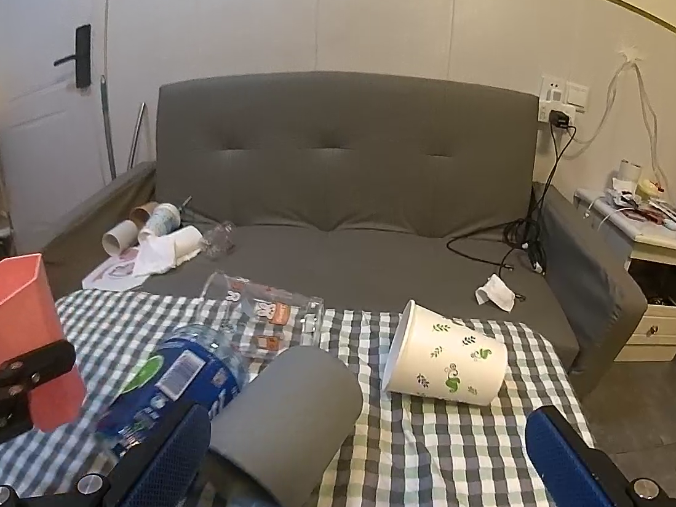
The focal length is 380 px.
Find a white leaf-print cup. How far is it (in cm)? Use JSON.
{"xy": [447, 355], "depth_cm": 25.7}
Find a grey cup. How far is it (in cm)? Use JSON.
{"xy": [284, 429], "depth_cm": 18.7}
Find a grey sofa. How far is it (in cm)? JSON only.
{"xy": [345, 171], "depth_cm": 101.4}
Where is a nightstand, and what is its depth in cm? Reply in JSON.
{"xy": [672, 275], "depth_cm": 107.6}
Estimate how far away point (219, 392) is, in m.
0.224
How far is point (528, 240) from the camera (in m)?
1.000
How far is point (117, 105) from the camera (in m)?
1.022
